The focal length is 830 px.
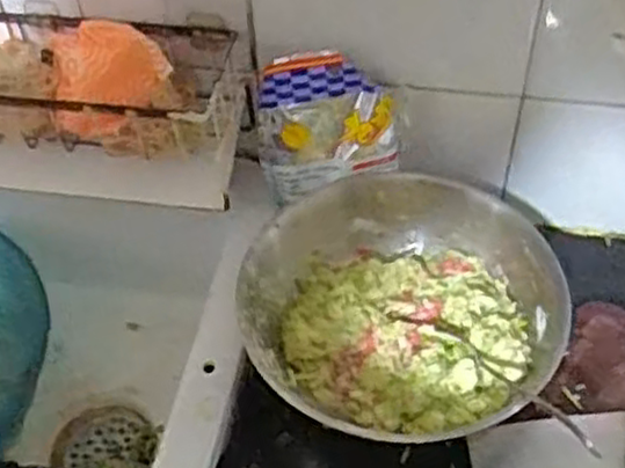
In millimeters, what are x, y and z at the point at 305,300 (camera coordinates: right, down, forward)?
(-5, 51, 632)

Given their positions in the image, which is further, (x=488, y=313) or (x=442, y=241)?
(x=442, y=241)

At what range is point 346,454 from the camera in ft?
1.89

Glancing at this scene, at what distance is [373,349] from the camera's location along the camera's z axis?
0.60 m

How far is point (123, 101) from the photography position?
572 mm

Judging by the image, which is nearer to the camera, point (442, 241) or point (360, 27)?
point (360, 27)

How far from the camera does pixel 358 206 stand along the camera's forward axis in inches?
25.52

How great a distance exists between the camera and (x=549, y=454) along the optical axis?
56.1cm

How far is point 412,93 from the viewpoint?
1.985 ft

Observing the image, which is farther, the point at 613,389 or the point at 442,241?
the point at 442,241

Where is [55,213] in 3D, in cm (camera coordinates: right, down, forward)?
(-24.7, -1.9, 79.5)

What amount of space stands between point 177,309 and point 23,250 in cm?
16.0

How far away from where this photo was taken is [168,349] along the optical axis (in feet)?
2.63

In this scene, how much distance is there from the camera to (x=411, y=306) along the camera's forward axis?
61.2 cm

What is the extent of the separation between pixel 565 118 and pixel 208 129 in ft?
0.87

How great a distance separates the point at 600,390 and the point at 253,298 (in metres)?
0.25

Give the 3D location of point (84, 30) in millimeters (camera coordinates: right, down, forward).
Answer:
(-152, -136, 551)

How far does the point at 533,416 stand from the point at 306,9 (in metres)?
0.32

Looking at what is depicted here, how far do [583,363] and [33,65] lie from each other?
17.62 inches

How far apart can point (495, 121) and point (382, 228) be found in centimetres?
11.9

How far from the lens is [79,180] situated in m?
0.64
